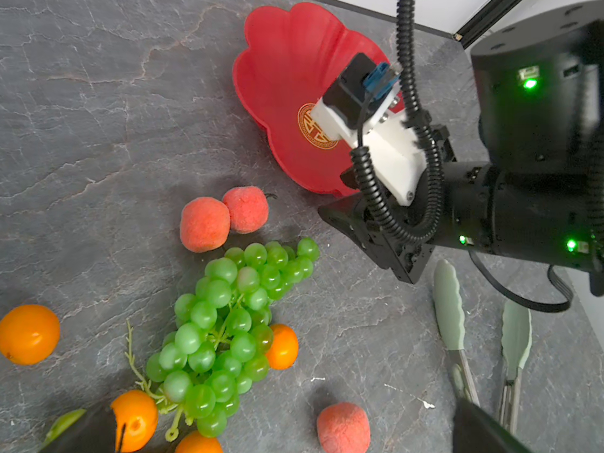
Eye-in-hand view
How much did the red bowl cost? The photo doesn't show what the red bowl cost, so I can't tell.
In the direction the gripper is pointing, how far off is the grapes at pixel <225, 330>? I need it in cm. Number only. 13.6
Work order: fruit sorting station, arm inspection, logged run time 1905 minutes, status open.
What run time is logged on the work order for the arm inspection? The logged run time is 1905 minutes.
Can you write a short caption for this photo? A black robot arm reaches over a grey surface scattered with fruit, beside a red scalloped bowl.
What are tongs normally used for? Tongs are normally used for gripping and lifting things, such as food, without touching them by hand.
